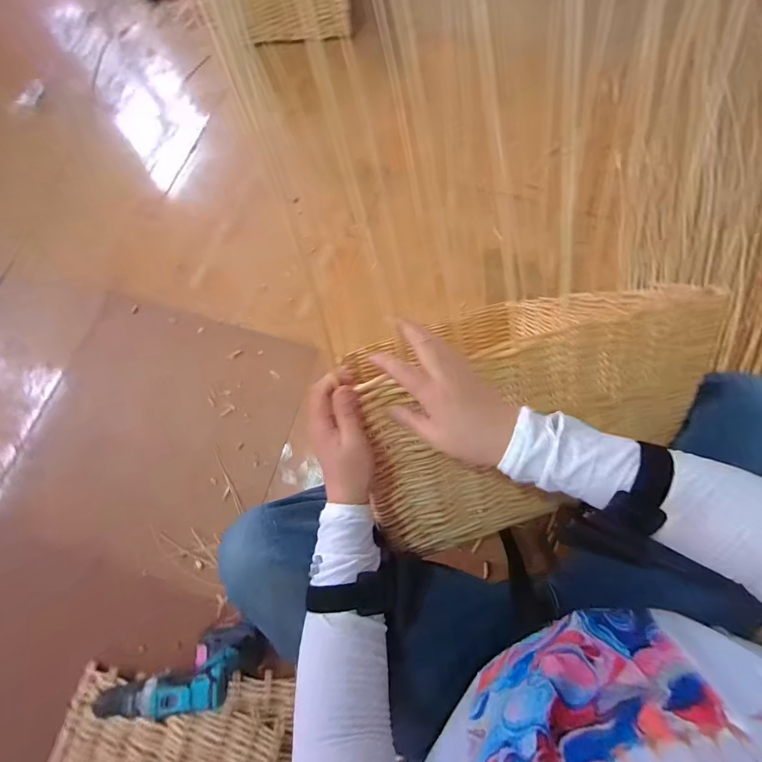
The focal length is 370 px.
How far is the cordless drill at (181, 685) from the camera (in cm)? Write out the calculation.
Opposite edges: (97, 717), (254, 627)
Actual span ≈ 32.1 cm
Span in pixels = sqrt((254 - 97)^2 + (717 - 627)^2) = 181 px
Distance = focal length * actual span / span in pixels = 370 * 32.1 / 181 = 65.6 cm
